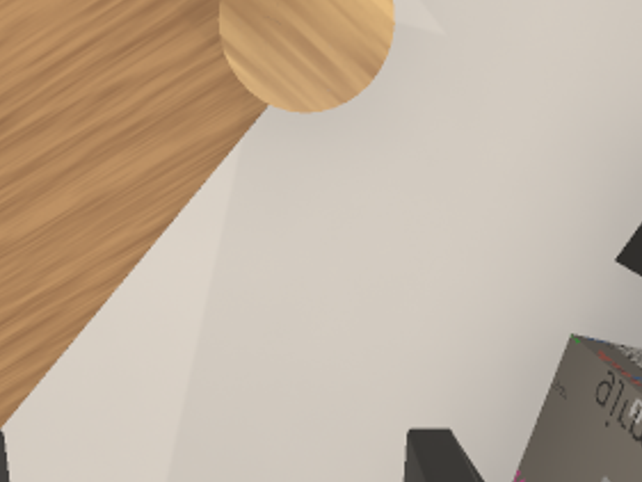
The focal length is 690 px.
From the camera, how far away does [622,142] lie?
0.544 feet

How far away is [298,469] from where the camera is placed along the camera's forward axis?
0.590 feet

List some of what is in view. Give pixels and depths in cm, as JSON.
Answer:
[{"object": "cylinder", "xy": [307, 19], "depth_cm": 12.8}]

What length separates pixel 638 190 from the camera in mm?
169

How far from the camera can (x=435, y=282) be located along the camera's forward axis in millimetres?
170
